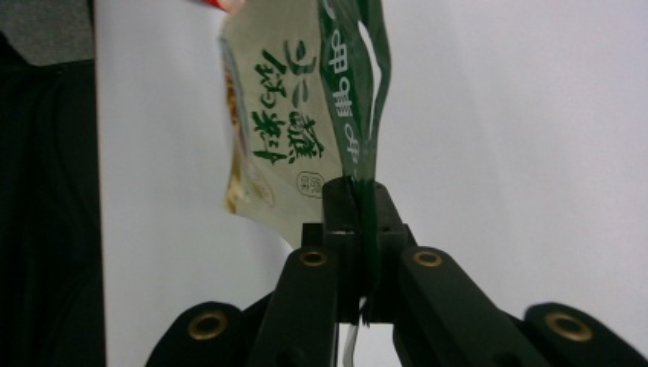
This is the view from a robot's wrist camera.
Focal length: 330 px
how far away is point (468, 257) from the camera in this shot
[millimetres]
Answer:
Close to 220 millimetres.
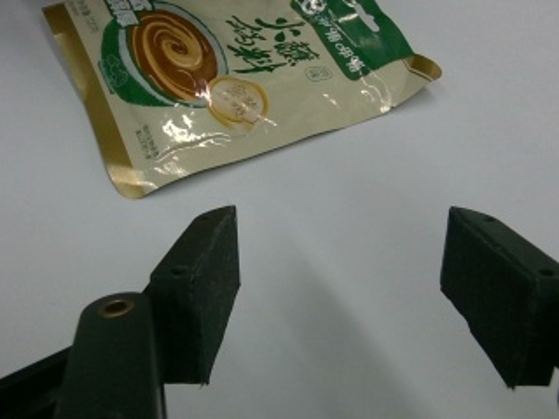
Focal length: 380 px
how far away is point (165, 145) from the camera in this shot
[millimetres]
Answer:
Close to 167 millimetres.
